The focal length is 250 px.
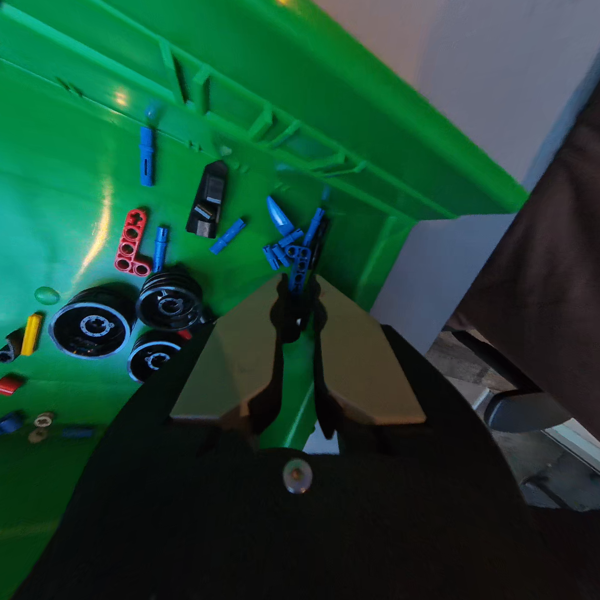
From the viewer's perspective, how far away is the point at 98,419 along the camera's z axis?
15.8 cm

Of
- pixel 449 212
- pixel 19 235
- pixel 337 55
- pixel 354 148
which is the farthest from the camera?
pixel 19 235

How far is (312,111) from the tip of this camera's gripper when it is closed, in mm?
98

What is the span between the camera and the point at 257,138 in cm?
8.2

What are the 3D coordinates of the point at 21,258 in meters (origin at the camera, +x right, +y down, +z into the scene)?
(-0.128, -0.019, 0.116)

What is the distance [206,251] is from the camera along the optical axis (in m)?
0.141

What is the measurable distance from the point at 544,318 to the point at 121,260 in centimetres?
29.8

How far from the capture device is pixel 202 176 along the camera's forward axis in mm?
126

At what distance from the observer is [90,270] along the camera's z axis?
126 mm

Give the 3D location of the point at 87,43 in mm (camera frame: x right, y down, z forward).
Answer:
(-53, -63, 62)

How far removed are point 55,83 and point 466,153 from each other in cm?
15.0

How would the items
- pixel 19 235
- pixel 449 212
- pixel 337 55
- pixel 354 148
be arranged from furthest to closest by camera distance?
1. pixel 19 235
2. pixel 449 212
3. pixel 354 148
4. pixel 337 55

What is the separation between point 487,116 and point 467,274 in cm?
11.5

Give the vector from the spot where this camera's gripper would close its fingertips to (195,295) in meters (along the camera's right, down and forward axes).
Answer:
(-0.054, 0.013, -0.023)

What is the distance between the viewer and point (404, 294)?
0.676 feet

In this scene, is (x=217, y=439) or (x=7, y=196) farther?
(x=7, y=196)

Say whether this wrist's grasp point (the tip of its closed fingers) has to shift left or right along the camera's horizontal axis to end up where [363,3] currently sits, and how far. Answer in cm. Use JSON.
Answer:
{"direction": "right", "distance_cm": 3.2}

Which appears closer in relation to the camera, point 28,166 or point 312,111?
point 312,111

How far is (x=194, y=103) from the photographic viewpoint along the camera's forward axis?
2.88 inches

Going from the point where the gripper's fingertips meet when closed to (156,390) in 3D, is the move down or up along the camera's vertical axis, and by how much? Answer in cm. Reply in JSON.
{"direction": "down", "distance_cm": 4.0}

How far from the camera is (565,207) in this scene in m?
0.186

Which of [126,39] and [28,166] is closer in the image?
[126,39]

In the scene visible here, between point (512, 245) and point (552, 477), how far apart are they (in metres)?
3.939

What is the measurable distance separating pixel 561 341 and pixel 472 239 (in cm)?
10.1

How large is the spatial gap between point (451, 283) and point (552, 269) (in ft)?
0.222

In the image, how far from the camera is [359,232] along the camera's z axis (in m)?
0.132

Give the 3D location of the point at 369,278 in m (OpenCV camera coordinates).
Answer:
(0.034, -0.011, 0.125)
